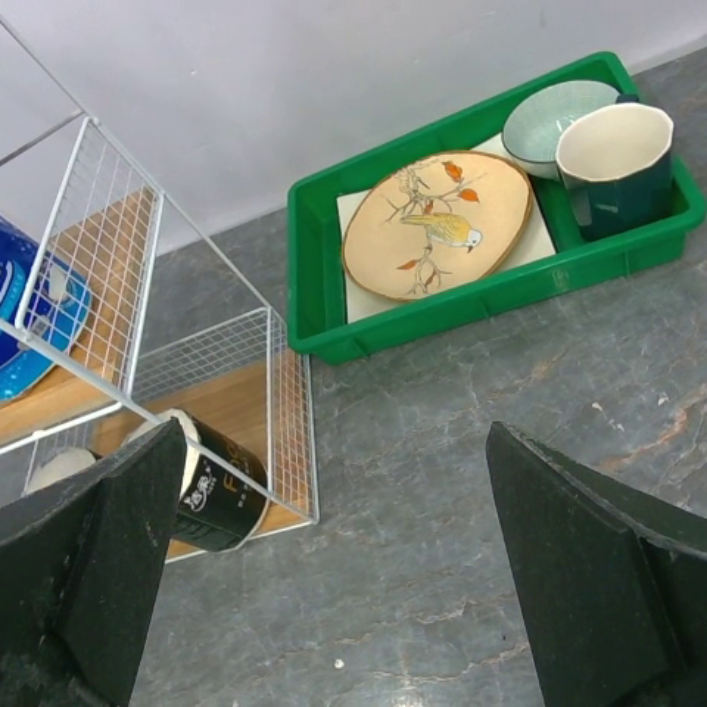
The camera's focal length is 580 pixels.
Prompt: How far apart are the fingertips and the cup at (614, 153)?
[A] 0.239 meters
[B] 0.411 meters
Response: [B] 0.411 meters

Prompt: How far past the fingertips, in the pointing direction, is the tray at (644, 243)?
[A] 0.278 meters
[B] 1.141 meters
[C] 0.563 meters
[D] 0.137 meters
Response: [A] 0.278 meters

Prompt: Can you confirm the tray lies to the right of the end effector?
[A] Yes
[B] No
Response: [A] Yes

